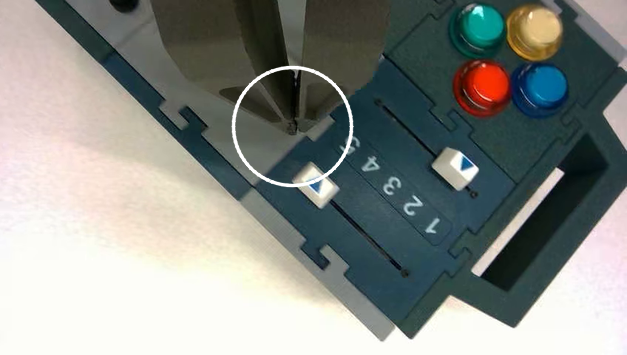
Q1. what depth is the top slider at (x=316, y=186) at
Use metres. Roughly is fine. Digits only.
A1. 0.15

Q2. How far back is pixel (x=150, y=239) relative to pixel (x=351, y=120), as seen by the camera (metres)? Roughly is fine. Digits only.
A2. 0.07

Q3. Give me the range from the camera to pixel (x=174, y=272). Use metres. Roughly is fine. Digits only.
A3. 0.23

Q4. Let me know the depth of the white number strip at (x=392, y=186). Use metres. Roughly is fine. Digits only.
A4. 0.16

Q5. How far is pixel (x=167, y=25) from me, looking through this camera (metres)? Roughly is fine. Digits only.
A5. 0.07

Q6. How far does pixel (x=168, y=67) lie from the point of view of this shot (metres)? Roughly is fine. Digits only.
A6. 0.16

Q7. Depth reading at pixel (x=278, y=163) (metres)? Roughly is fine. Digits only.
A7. 0.16

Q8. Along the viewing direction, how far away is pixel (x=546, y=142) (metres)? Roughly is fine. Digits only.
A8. 0.17

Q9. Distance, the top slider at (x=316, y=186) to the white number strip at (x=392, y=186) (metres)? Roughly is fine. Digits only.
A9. 0.04

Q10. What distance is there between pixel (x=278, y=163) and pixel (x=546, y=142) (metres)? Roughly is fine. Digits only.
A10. 0.15

